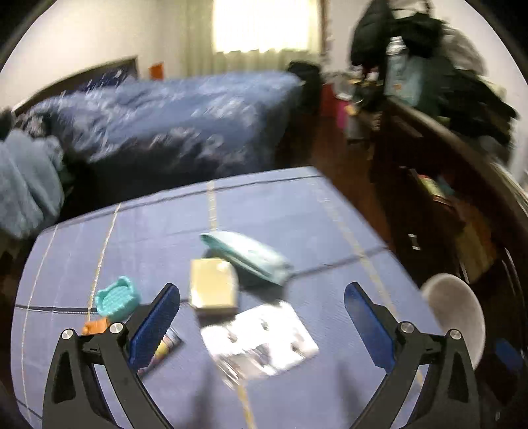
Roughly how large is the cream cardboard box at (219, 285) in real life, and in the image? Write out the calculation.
Actual size ≈ 4.1 cm
Edges: (190, 285), (238, 285)
Size in the image = 238 − 190 = 48 px
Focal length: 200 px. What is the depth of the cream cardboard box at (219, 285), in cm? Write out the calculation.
Distance = focal length × actual size ÷ size in the image = 200 × 4.1 ÷ 48 = 17.1 cm
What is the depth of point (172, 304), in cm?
9.4
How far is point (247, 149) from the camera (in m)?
0.388
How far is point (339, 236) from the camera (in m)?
0.233
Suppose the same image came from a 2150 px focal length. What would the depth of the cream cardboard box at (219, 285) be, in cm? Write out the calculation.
Distance = focal length × actual size ÷ size in the image = 2150 × 4.1 ÷ 48 = 183.6 cm
